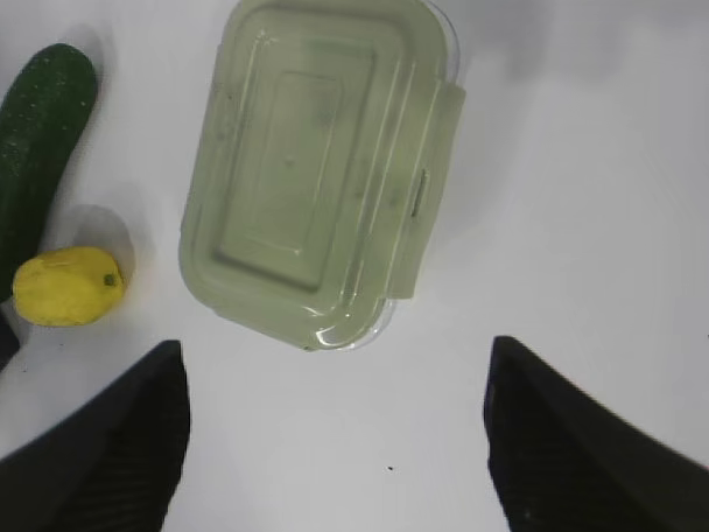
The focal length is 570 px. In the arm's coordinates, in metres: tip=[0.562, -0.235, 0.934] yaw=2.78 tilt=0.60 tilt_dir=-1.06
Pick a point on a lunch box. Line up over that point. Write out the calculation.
Lunch box: at (318, 174)
Going straight down, the gripper lands at: (481, 298)
Error right in the picture ≈ -0.050 m
Error up in the picture ≈ 0.053 m
Picture right, in the arm's axes = (cos(yaw), sin(yaw)) = (cos(2.78), sin(2.78)) = (-0.935, 0.354)
Picture up, in the arm's axes = (-sin(yaw), cos(yaw)) = (-0.354, -0.935)
Move = error right × picture right + error up × picture up = -0.050 × (-0.935, 0.354) + 0.053 × (-0.354, -0.935) = (0.028, -0.067) m
Goal = tip + move = (0.562, -0.235) + (0.028, -0.067) = (0.590, -0.302) m
Distance to move = √(0.028² + (-0.067)²) = 0.073 m
Already lined up (within 0.02 m)? 0.073 ≥ 0.02, so no
